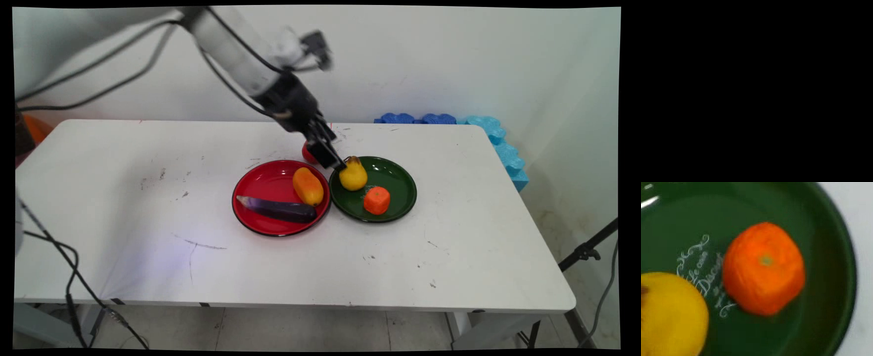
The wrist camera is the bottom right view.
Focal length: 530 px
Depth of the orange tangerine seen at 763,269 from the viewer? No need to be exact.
I'd estimate 37cm.

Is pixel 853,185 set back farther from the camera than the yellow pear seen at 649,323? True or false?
true

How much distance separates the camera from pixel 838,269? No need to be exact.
The depth is 40cm.

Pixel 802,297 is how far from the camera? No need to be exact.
42cm.

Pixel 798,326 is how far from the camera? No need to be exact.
Estimated at 41cm.

